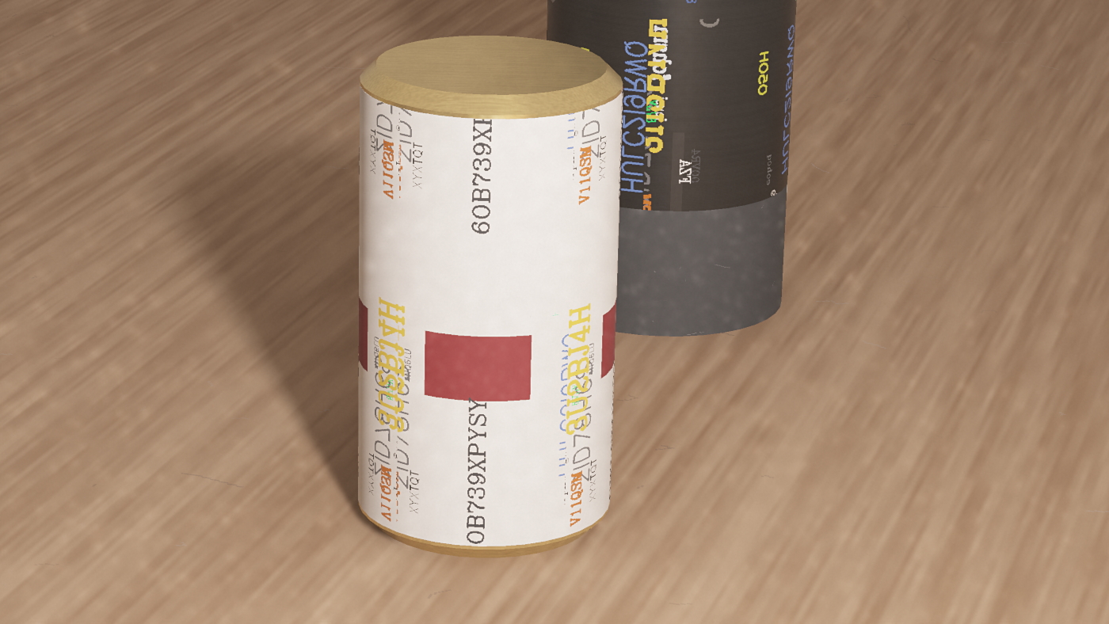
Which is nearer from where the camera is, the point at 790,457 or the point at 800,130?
the point at 790,457

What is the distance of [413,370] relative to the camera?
0.806m

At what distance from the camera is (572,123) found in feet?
2.582

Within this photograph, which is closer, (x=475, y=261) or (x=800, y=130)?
(x=475, y=261)

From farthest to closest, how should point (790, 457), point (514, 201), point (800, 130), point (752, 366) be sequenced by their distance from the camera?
1. point (800, 130)
2. point (752, 366)
3. point (790, 457)
4. point (514, 201)

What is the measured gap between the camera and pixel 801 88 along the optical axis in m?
1.262

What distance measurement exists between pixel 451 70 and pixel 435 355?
7.1cm

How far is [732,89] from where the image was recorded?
963 millimetres

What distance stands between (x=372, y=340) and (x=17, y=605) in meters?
0.110

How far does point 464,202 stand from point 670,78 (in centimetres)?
18.5

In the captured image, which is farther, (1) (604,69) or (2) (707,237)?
(2) (707,237)

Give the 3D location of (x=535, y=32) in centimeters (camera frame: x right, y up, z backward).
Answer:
(-0.8, 11.5, -133.5)

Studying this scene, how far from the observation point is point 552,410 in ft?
2.656

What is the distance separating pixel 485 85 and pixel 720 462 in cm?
15.1

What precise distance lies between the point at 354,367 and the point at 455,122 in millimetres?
185

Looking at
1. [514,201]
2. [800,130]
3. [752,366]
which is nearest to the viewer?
[514,201]

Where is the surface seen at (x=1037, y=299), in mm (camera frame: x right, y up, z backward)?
(153, 4, -1026)

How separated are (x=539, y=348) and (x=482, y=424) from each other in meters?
0.024

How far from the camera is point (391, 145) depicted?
792 millimetres

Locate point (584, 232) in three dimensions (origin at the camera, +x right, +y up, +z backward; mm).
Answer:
(8, 20, -800)

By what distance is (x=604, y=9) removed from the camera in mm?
958

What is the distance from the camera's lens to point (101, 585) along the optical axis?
31.51 inches

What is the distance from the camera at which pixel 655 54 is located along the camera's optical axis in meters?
0.956
